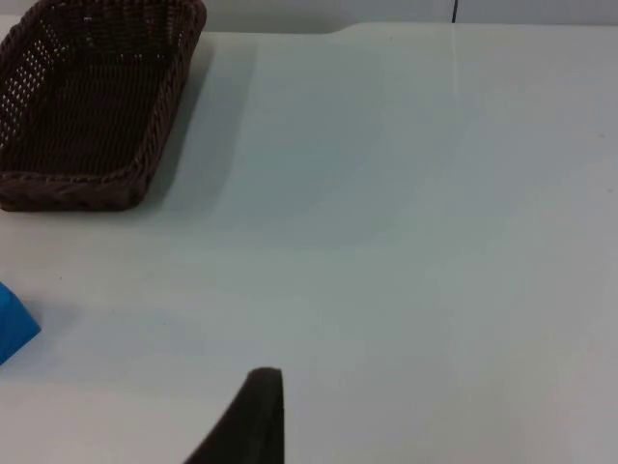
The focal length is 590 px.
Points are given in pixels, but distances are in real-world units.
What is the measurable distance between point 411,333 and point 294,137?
24.7cm

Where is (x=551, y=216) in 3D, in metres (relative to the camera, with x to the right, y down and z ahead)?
(0.207, -0.028, 0.505)

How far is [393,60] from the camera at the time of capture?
66.5cm

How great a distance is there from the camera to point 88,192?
0.487 m

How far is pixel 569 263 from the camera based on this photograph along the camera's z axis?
0.471m

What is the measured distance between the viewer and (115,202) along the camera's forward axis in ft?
1.664

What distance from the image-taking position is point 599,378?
1.335ft

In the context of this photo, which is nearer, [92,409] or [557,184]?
[92,409]

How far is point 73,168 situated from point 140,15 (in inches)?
7.54

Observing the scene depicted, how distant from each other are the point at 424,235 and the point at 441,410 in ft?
0.513

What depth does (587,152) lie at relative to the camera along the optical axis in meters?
0.554

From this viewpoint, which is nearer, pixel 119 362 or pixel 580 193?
pixel 119 362

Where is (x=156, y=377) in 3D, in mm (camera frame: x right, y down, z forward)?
(-108, 92, 423)

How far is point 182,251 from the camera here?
497 mm

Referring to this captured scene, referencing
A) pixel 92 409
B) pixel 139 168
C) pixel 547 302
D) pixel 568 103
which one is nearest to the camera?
pixel 92 409

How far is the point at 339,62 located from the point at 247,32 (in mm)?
149

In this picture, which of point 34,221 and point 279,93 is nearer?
point 34,221

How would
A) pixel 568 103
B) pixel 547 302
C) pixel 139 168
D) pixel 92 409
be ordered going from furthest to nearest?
pixel 568 103 → pixel 139 168 → pixel 547 302 → pixel 92 409

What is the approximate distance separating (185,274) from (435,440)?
0.231 metres

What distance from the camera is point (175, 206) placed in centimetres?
53.1

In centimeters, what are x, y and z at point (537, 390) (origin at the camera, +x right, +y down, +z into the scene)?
(15.6, 9.6, 40.4)

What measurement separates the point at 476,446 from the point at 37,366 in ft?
1.025

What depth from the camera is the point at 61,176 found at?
484mm
